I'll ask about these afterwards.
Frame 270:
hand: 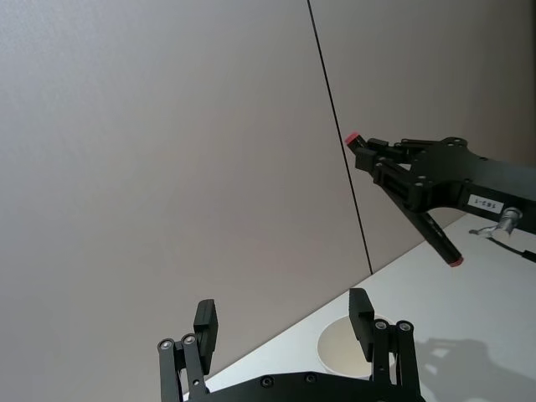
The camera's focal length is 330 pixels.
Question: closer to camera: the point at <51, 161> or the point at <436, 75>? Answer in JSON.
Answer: {"value": "point at <51, 161>"}

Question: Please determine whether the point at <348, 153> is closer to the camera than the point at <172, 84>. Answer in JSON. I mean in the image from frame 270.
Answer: {"value": false}

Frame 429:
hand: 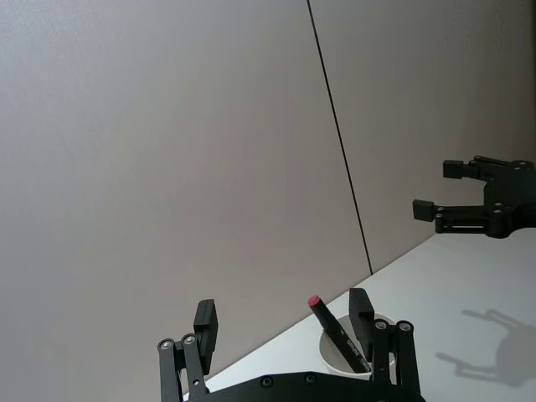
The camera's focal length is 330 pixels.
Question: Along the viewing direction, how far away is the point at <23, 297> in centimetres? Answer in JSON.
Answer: {"value_cm": 40.9}

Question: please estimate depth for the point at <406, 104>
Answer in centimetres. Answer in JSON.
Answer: {"value_cm": 64.2}

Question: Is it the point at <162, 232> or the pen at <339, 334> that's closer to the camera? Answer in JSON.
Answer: {"value": "pen at <339, 334>"}

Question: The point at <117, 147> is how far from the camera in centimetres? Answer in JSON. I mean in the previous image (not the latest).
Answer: {"value_cm": 43.0}

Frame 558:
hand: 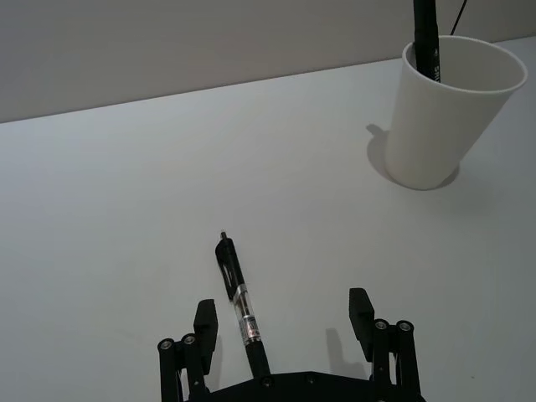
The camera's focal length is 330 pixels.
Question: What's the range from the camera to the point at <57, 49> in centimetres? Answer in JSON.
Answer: {"value_cm": 36.8}

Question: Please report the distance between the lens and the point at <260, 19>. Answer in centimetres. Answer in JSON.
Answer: {"value_cm": 41.3}

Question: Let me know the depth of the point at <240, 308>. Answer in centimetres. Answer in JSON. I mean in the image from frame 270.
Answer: {"value_cm": 55.8}

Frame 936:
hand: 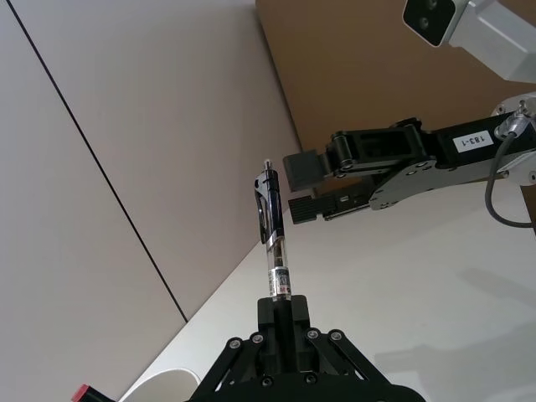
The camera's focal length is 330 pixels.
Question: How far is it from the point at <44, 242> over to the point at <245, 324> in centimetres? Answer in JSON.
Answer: {"value_cm": 31.7}

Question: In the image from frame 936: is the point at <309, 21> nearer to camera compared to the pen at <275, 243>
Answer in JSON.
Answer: {"value": false}

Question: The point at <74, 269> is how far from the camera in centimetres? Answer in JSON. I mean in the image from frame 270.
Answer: {"value_cm": 43.2}

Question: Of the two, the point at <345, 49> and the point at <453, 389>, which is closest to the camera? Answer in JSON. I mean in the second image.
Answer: {"value": "point at <453, 389>"}

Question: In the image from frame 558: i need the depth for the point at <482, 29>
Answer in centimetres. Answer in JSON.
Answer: {"value_cm": 52.6}

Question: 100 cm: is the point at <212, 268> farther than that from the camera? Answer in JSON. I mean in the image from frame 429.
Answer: {"value": false}

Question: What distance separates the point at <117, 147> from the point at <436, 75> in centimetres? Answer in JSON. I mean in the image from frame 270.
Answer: {"value_cm": 61.3}

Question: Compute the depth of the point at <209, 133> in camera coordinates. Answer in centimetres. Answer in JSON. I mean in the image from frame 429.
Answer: {"value_cm": 48.2}

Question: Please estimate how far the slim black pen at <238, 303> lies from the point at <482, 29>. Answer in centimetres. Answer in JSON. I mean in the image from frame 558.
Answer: {"value_cm": 58.0}

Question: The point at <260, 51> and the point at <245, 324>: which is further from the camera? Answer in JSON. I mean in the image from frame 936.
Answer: {"value": "point at <260, 51>"}

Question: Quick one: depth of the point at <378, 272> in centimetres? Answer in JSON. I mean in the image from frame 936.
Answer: {"value_cm": 52.8}

